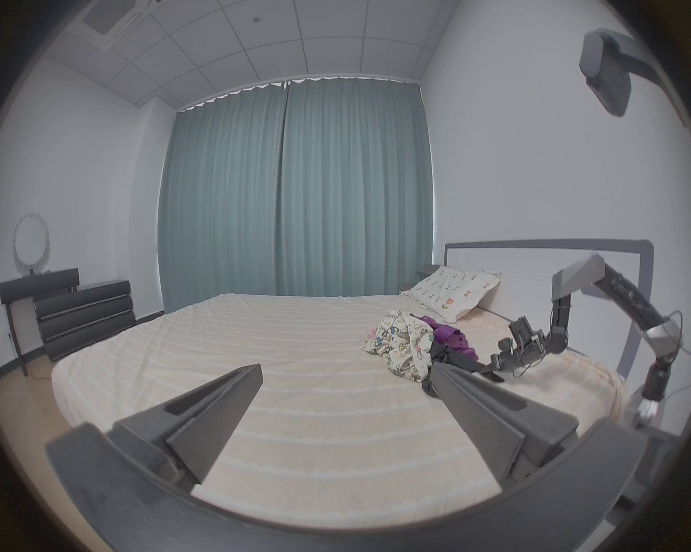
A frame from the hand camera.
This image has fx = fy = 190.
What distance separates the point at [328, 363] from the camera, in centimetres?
58.6 centimetres from the camera.
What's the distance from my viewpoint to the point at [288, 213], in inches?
The depth is 69.9 inches.
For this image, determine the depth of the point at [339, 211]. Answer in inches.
70.3 inches.
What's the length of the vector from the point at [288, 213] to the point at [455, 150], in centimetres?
I get 164.9 centimetres.
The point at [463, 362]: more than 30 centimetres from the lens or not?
yes
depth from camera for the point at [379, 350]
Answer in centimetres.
I'd estimate 62.9 centimetres.
